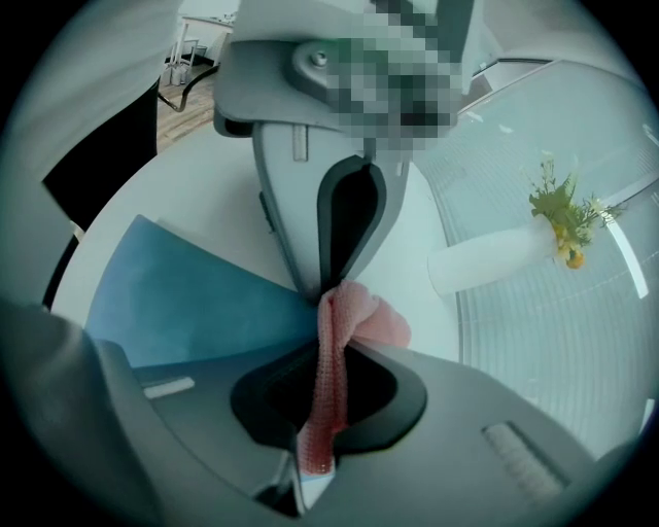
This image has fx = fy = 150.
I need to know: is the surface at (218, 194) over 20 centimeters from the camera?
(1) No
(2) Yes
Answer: 1
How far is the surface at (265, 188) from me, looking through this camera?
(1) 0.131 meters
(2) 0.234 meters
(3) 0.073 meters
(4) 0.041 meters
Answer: 3
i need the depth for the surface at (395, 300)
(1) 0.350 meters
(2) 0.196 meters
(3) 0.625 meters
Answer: 2
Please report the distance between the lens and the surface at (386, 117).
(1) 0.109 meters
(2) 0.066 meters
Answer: 2
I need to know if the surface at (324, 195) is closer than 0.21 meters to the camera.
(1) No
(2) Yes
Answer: 2
